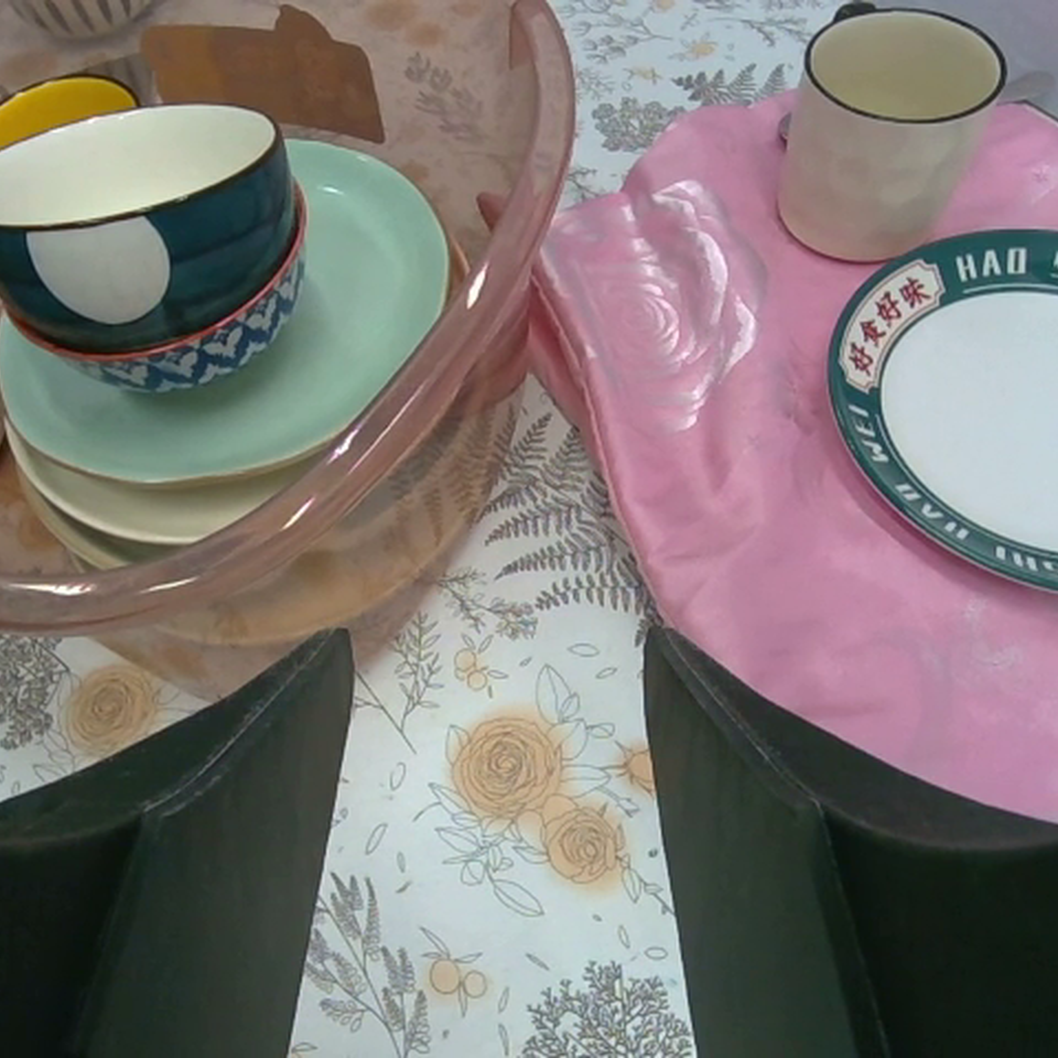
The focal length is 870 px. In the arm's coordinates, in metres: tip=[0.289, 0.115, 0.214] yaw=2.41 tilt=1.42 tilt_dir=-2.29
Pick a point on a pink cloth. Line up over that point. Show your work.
Pink cloth: at (1048, 706)
Spot straight below the gripper: (539, 868)
Error right in the picture ≈ 0.196 m
Error up in the picture ≈ 0.054 m
Picture right, in the arm's axes = (cos(yaw), sin(yaw)) = (cos(2.41), sin(2.41)) = (-0.744, 0.668)
Picture up, in the arm's axes = (-sin(yaw), cos(yaw)) = (-0.668, -0.744)
Move = error right × picture right + error up × picture up = 0.196 × (-0.744, 0.668) + 0.054 × (-0.668, -0.744) = (-0.182, 0.091) m
Goal = tip + move = (0.289, 0.115) + (-0.182, 0.091) = (0.107, 0.206) m
Distance to move = √((-0.182)² + 0.091²) = 0.203 m
Lined up to begin with (within 0.02 m)? 0.203 ≥ 0.02, so no
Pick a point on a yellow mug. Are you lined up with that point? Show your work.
Yellow mug: at (78, 98)
Spot straight below the gripper: (539, 868)
Error right in the picture ≈ -0.226 m
Error up in the picture ≈ 0.361 m
Picture right, in the arm's axes = (cos(yaw), sin(yaw)) = (cos(2.41), sin(2.41)) = (-0.744, 0.668)
Picture up, in the arm's axes = (-sin(yaw), cos(yaw)) = (-0.668, -0.744)
Move = error right × picture right + error up × picture up = -0.226 × (-0.744, 0.668) + 0.361 × (-0.668, -0.744) = (-0.073, -0.420) m
Goal = tip + move = (0.289, 0.115) + (-0.073, -0.420) = (0.216, -0.305) m
Distance to move = √((-0.073)² + (-0.420)²) = 0.426 m
Lined up (within 0.02 m)? 0.426 ≥ 0.02, so no
